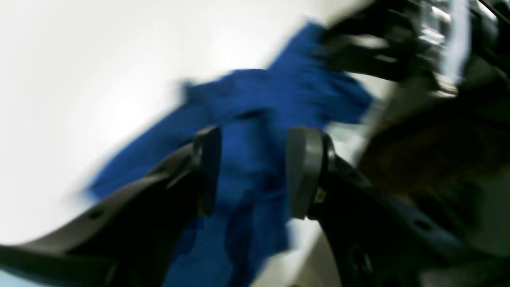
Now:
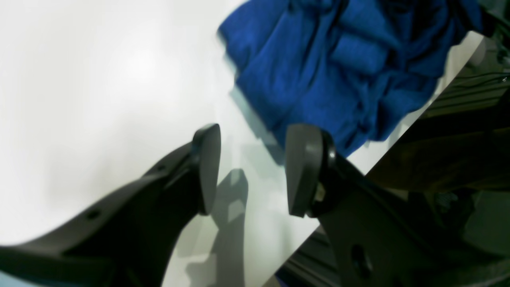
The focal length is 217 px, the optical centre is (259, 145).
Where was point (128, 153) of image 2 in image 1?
out of view
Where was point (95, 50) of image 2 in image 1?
[17, 236]
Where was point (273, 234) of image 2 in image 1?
out of view
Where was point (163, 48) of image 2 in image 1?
[79, 208]
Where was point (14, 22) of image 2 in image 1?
out of view
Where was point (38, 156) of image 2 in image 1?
out of view
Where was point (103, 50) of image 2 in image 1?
[24, 233]
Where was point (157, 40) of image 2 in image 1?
[73, 203]
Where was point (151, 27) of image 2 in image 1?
[65, 195]
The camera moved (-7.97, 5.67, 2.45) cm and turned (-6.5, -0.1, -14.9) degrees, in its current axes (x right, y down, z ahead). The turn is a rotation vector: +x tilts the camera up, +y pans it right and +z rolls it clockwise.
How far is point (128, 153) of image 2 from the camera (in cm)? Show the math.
Match in image 1: out of view, so can't triangulate
Depth by eye ≈ 13.1 cm
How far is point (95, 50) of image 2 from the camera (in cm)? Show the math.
Match in image 1: (17, 236)
Lens distortion: too large to triangulate
Depth by eye ≈ 12.5 cm
